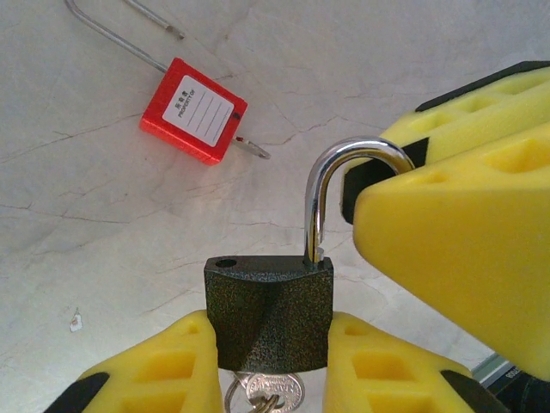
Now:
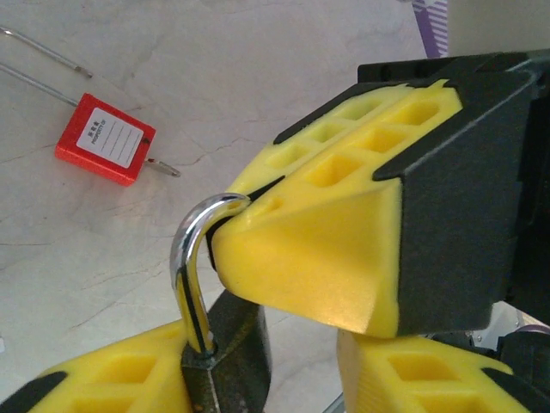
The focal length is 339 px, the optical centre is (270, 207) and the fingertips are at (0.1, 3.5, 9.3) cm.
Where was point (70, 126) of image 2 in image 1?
[158, 96]
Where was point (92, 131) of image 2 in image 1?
[180, 102]
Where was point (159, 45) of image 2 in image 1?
[258, 1]
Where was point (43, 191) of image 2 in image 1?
[125, 165]
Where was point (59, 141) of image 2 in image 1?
[145, 112]
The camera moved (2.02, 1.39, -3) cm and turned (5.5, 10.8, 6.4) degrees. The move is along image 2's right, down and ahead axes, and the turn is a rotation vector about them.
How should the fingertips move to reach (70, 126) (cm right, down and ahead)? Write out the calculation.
Same point in image 1: (158, 96)
Lens distortion: small
Without the rotation = (158, 96) rotated by (-5.5, -10.8, -6.4) degrees = (75, 141)
Disparity in y = 141 - 126 = 15 px
Pixels from centre = 141 - 207 = -66 px
Depth = (focal length × move down - pixels from centre × move ahead) / disparity = (339 × 1.39 - (-66) × (-3)) / 15 = (471.21 - 198) / 15 = 273.21 / 15 = 18.2 cm
Right of the camera = (x - centre x) × depth / focal length = (70 - 270) × 18.2 / 339 = -10.7 cm
Down from the camera = (y - centre y) × depth / focal length = (126 - 207) × 18.2 / 339 = -4.3 cm
Offset = (right, down, depth) - fingertips = (-10.7, -4.3, 18.2) - (0.1, 3.5, 9.3) = (-10.8, -7.8, 8.9) cm
Would closing now pinch that exact spot? no
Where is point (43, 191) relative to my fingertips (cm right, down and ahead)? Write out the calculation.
Same point in image 1: (125, 165)
Lens distortion: small
Without the rotation = (125, 165) rotated by (-5.5, -10.8, -6.4) degrees = (40, 217)
Disparity in y = 217 - 191 = 26 px
Pixels from centre = 217 - 207 = 10 px
Depth = (focal length × move down - pixels from centre × move ahead) / disparity = (339 × 1.39 - 10 × (-3)) / 26 = (471.21 - (-30)) / 26 = 501.21 / 26 = 19.3 cm
Right of the camera ≈ -13.1 cm
Down from the camera ≈ -0.9 cm
Offset = (right, down, depth) - fingertips = (-13.1, -0.9, 19.3) - (0.1, 3.5, 9.3) = (-13.2, -4.4, 10.0) cm
Would closing now pinch that exact spot? no
